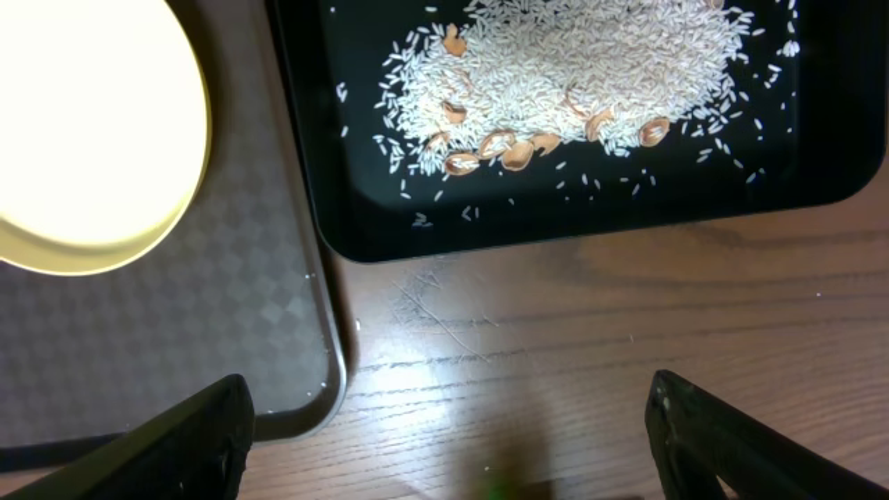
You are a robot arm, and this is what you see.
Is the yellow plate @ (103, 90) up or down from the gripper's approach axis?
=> In the end effector's frame, the vertical direction toward the yellow plate @ (103, 90) is up.
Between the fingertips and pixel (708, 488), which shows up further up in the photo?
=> In the photo, the fingertips appear further up.
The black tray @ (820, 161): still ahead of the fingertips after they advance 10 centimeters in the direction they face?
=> yes
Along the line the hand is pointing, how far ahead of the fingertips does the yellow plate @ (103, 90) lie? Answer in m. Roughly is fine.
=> That'd be 0.20 meters.
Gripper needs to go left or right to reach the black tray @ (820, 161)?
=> Right for the black tray @ (820, 161).
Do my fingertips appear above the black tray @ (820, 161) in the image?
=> No.
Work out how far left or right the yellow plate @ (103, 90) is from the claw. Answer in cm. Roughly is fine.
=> 20 centimeters left to line up with the yellow plate @ (103, 90).
